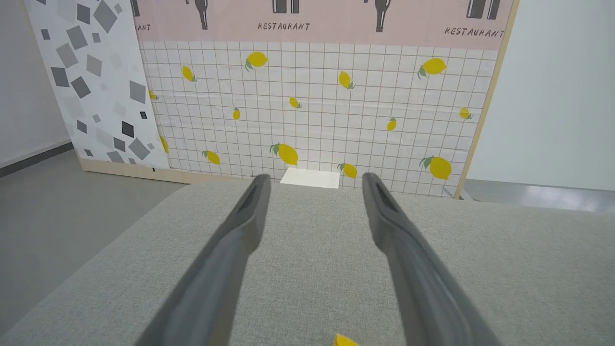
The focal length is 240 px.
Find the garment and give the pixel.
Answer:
(343, 341)

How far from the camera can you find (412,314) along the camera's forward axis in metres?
0.060

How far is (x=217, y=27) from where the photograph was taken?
0.805 meters

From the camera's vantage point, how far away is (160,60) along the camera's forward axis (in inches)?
35.12

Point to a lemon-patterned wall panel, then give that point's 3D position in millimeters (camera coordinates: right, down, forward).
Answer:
(312,106), at (22, -218, 873)

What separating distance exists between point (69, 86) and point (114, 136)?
0.286 meters

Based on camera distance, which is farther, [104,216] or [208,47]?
[104,216]

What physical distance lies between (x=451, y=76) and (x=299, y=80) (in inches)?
20.00

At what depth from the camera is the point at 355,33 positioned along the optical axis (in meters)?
0.749

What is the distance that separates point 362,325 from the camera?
210mm

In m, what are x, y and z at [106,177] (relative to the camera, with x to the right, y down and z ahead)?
(-1.077, 0.069, 1.230)

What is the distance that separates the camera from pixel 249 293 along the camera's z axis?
0.790 feet

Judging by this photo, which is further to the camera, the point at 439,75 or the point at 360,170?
the point at 360,170

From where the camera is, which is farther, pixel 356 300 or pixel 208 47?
pixel 208 47

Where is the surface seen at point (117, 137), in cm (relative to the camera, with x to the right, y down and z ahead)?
(-90.8, -13.1, 110.1)

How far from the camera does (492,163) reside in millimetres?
1014

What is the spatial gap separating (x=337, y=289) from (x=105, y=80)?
1.252 metres

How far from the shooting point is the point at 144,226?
0.356m

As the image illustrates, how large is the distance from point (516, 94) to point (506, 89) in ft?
0.156
